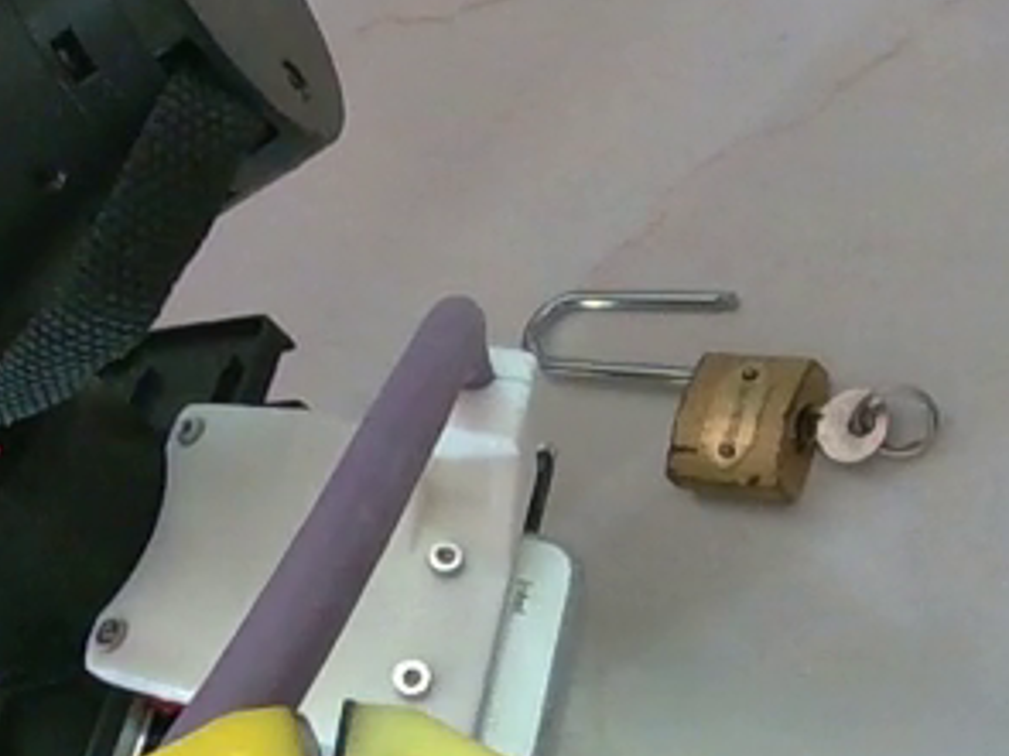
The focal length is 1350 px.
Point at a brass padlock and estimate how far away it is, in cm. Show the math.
Pixel: (747, 412)
Edges: (736, 498), (760, 356)
Span in pixels = sqrt((760 - 736)**2 + (498 - 356)**2) = 144 px
True span ~ 3.0 cm
Distance = focal length * true span / span in pixels = 1350 * 3.0 / 144 = 28.1 cm
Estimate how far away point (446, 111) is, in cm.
40.3
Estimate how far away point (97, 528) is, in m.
0.226
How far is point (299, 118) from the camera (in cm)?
16.6
